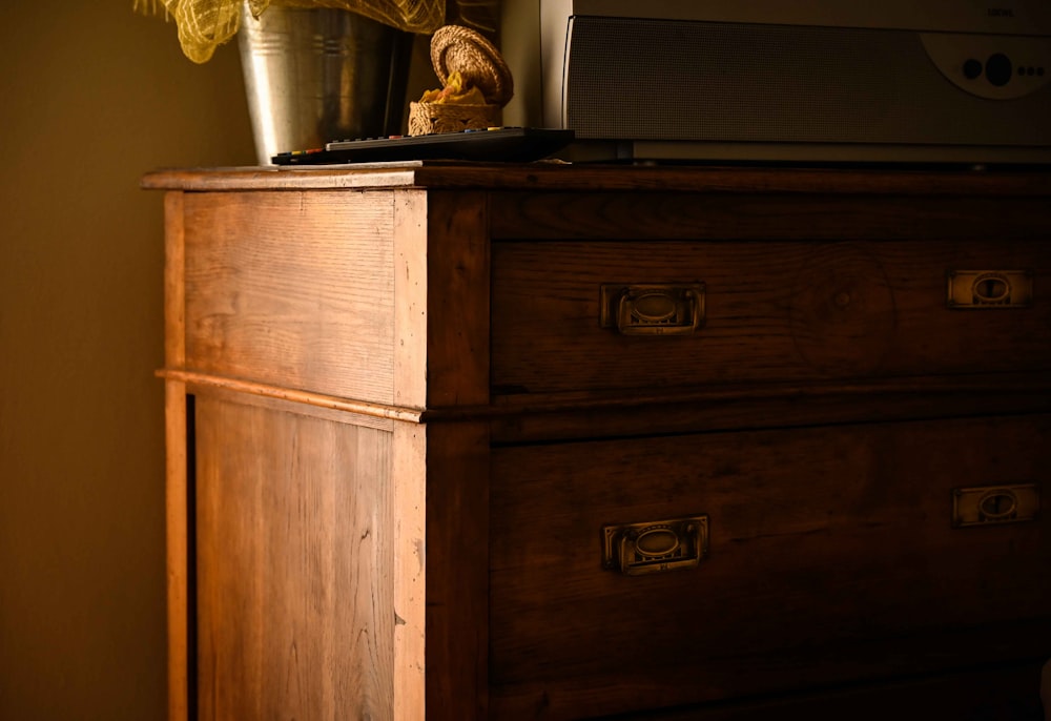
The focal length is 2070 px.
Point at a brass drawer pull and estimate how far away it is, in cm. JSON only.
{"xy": [653, 308], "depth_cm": 159.5}
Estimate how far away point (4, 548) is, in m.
1.957
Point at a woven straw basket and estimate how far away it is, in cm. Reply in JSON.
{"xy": [474, 74], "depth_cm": 172.0}
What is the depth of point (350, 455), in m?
1.596
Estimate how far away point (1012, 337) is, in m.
1.736
